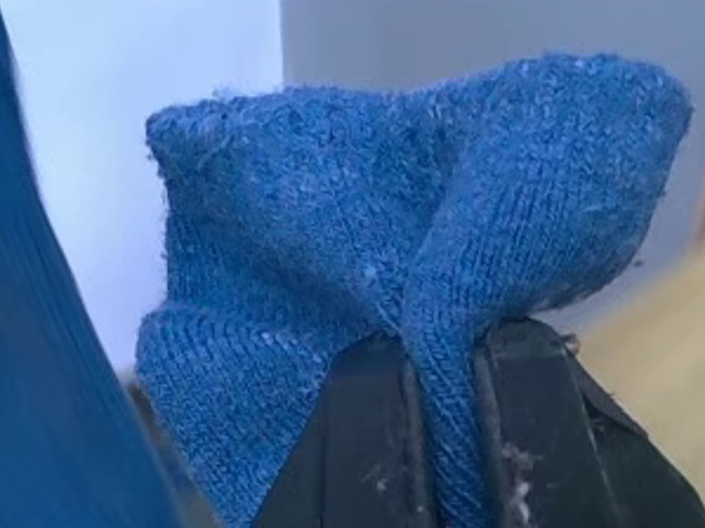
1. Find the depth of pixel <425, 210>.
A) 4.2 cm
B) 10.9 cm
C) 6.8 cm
B
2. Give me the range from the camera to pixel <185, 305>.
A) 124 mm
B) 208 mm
A
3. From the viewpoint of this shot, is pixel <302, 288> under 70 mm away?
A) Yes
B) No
B
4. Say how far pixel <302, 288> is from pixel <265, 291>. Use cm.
0.7 cm.
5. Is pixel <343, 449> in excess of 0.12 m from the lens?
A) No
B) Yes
A
